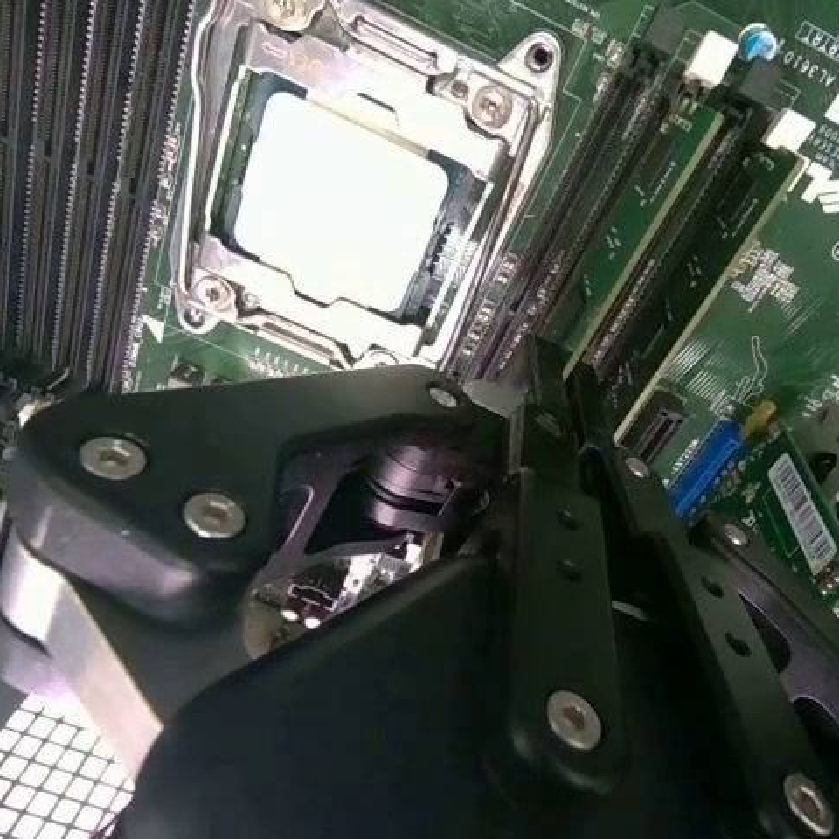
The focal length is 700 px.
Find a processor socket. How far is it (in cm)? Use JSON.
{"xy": [378, 156], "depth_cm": 15.3}
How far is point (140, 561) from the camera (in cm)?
6.7
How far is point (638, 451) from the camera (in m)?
0.19
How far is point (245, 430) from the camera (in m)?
0.09
